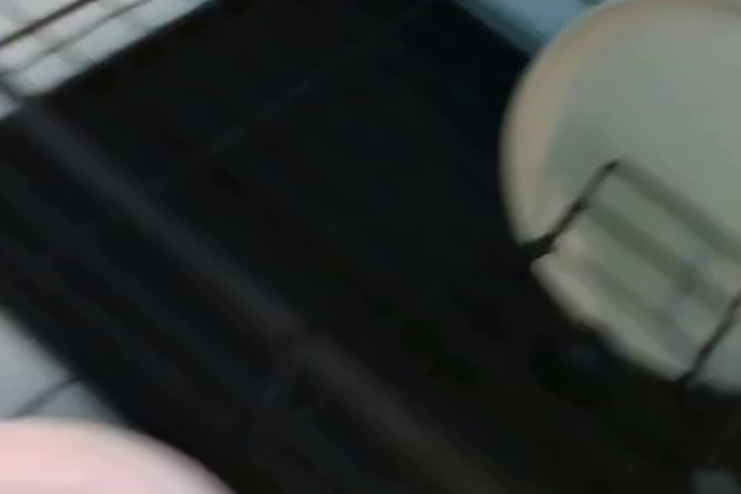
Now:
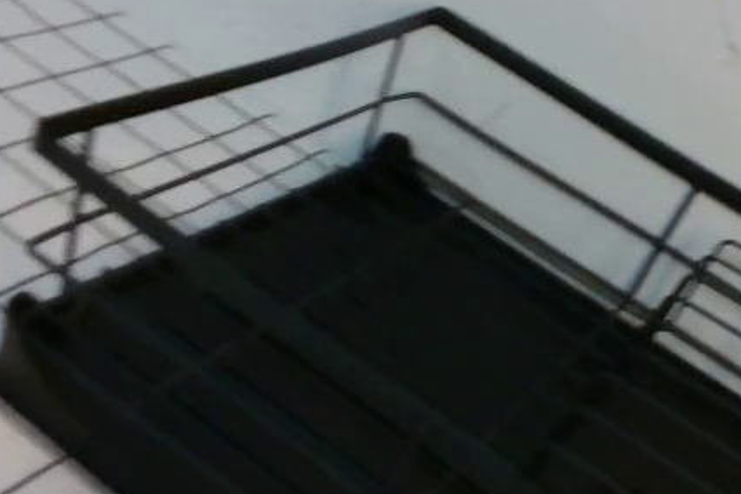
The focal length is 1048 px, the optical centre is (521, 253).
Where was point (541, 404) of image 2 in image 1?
[509, 231]
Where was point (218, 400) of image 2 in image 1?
[147, 242]
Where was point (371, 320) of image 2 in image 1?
[327, 137]
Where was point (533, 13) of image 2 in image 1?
out of view
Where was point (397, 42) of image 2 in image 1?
out of view
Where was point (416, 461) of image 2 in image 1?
[363, 303]
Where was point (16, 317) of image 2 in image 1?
out of view
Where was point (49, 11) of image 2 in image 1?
out of view
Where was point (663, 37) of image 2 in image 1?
out of view
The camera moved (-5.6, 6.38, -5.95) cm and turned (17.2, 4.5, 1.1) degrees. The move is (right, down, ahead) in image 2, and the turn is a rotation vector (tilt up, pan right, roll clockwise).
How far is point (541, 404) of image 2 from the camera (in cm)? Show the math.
Match in image 1: (509, 231)
Lens distortion: small
Corrected for the turn = (509, 231) rotated by (-17.2, -4.5, -1.1) degrees = (426, 555)
Shift in y = 555 - 404 = 151 px
Pixels from centre = 555 - 253 = 302 px
Depth = (focal length * move down - pixels from centre * move ahead) / shift = (1048 * 6.38 - 302 * (-5.95)) / 151 = (6686.24 - (-1796.9)) / 151 = 8483.14 / 151 = 56.2 cm
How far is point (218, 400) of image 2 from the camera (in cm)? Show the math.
Match in image 1: (147, 242)
Lens distortion: small
Corrected for the turn = (147, 242) rotated by (-17.2, -4.5, -1.1) degrees = (34, 579)
Shift in x = 34 - 218 = -184 px
Pixels from centre = 34 - 521 = -487 px
Depth = (focal length * move right - pixels from centre * move ahead) / shift = (1048 * (-5.6) - (-487) * (-5.95)) / (-184) = (-5868.8 - 2897.65) / (-184) = -8766.45 / (-184) = 47.6 cm
